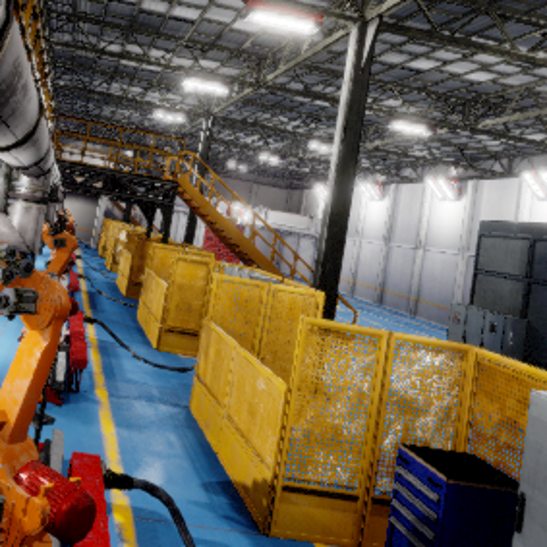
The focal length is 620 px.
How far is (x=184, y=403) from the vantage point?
11.0 m

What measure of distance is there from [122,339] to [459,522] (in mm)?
10055

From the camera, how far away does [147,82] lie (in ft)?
87.9

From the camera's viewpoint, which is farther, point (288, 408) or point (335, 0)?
point (335, 0)

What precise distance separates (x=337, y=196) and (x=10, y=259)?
401 inches

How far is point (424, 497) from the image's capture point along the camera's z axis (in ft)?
21.6

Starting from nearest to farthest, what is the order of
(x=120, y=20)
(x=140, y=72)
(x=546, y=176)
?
(x=120, y=20)
(x=140, y=72)
(x=546, y=176)

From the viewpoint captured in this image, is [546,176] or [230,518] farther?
[546,176]

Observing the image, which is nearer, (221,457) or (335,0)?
(221,457)

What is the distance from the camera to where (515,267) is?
17396mm

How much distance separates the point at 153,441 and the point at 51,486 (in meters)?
4.96

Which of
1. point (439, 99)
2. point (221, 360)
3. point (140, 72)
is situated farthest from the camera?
point (140, 72)

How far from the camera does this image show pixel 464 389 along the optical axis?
7652mm

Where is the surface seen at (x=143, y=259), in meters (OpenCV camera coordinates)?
(-4.72, -0.51, 22.20)

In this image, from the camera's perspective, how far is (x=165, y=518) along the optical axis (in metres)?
6.81

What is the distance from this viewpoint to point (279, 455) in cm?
708

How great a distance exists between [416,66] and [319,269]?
9756 mm

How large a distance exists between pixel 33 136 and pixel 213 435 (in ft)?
21.3

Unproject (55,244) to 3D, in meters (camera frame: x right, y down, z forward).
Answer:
(-4.05, -0.51, 11.03)

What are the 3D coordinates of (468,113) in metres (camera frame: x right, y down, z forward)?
(6.75, -5.88, 23.35)

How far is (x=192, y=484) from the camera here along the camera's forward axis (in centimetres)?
784

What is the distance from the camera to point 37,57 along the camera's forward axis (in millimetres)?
8604

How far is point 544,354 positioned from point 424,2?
28.1ft
